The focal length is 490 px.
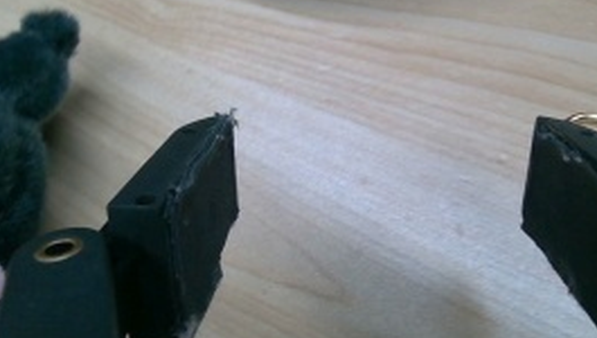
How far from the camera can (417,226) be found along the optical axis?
133mm

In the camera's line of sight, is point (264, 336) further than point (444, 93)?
No

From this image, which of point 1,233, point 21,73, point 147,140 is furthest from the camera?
point 147,140

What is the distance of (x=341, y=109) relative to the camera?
154 millimetres

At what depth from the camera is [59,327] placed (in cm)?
5.6

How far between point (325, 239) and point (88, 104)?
0.298ft

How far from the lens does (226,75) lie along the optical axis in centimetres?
16.5

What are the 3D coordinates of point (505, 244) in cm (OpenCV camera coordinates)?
(5.5, 2.0, 12.7)

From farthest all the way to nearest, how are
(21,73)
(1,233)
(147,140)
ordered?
(147,140), (21,73), (1,233)

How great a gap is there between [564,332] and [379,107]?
8.0cm

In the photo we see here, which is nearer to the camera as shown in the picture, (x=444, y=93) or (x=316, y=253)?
(x=316, y=253)

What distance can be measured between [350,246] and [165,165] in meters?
0.066

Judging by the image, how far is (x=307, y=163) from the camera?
146 millimetres

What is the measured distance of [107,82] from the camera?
0.553 ft

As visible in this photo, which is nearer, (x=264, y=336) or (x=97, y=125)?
(x=264, y=336)

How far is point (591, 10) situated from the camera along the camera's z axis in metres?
0.164

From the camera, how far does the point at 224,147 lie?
9.2 cm

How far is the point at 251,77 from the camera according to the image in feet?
0.536

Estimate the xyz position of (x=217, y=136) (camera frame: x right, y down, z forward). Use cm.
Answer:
(-1.5, -0.6, 9.1)

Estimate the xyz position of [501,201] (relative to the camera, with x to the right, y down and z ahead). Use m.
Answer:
(0.057, 0.009, 0.133)

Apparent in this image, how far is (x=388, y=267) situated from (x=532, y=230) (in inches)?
1.70

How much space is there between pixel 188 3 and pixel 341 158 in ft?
0.293

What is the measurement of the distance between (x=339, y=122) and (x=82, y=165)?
0.078 metres
